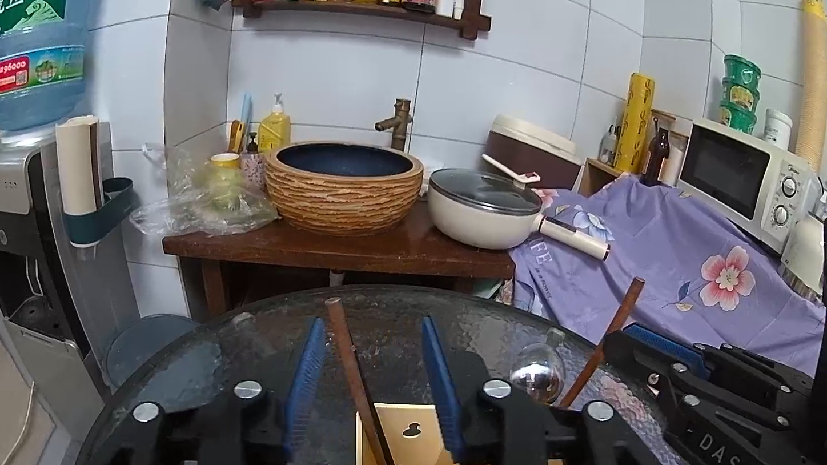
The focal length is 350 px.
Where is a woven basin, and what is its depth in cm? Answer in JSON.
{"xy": [344, 186], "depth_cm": 68.1}
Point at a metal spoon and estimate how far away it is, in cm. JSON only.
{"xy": [538, 369], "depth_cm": 22.4}
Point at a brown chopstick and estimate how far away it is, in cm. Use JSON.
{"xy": [356, 375], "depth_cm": 19.0}
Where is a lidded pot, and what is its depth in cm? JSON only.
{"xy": [484, 206], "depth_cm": 70.7}
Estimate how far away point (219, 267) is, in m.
0.728
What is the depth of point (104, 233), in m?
0.527
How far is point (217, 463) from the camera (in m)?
0.053
